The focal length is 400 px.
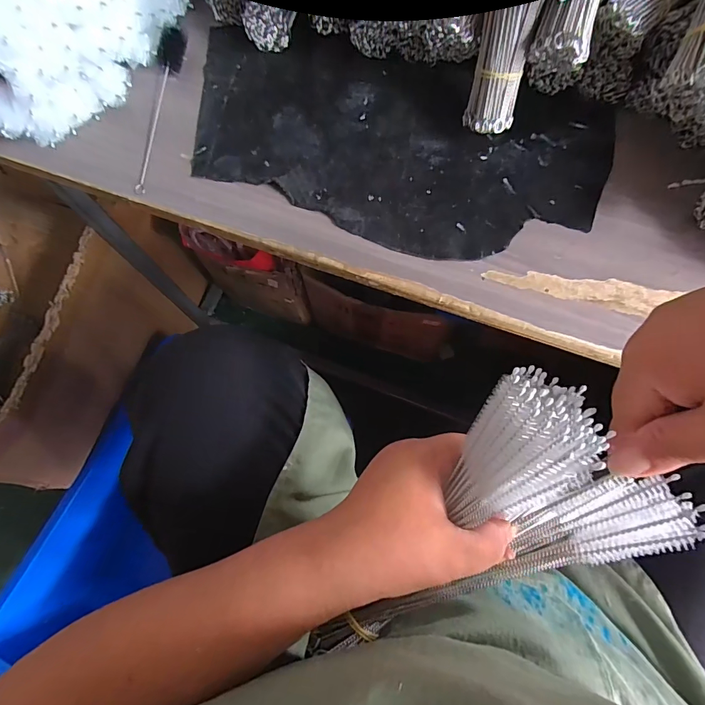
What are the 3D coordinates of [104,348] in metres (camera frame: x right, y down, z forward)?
(-0.437, -0.007, 0.713)

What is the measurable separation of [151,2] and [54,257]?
1.997 feet

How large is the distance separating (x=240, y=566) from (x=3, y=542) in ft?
3.657

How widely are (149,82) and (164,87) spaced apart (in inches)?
0.75

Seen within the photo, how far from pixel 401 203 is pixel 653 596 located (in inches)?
16.26

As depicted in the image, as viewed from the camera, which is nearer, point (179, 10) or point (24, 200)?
point (179, 10)

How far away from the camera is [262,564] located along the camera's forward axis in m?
0.216

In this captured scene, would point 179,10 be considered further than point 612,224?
Yes

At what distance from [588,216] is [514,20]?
0.161 m

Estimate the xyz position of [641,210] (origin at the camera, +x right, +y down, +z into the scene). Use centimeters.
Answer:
(25.1, -12.4, 35.0)

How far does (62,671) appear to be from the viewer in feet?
0.691

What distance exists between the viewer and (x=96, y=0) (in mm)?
335

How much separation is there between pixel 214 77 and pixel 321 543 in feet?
1.451

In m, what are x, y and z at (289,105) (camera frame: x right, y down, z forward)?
(-0.062, -0.242, 0.395)

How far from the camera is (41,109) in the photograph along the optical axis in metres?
0.370

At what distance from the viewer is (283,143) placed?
38.2 cm

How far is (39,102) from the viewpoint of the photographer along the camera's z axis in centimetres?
36.8

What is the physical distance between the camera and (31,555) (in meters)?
0.676

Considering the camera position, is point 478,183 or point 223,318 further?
point 223,318

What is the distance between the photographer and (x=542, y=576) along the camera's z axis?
0.337 meters

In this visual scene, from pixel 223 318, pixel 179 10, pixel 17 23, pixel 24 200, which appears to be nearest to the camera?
pixel 17 23

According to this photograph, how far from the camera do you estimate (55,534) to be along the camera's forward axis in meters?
0.703

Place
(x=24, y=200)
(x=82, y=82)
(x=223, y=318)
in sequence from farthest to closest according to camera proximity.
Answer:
(x=223, y=318), (x=24, y=200), (x=82, y=82)
